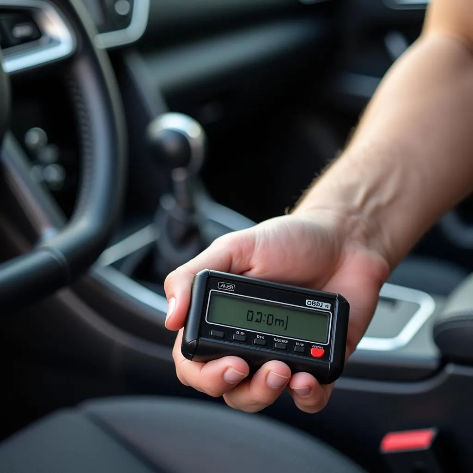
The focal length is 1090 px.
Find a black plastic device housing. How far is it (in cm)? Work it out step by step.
Position in the image: (266, 353)
Edge pixels: (188, 313), (346, 342)
Apparent size = √((346 - 188)² + (342 - 313)²) = 161 px
Physical size ≈ 10.0 cm
Depth = focal length × physical size / apparent size = 1090 × 10.0 / 161 = 67.7 cm
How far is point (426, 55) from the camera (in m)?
0.892
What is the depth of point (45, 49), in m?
0.836
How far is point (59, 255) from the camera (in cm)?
75.3
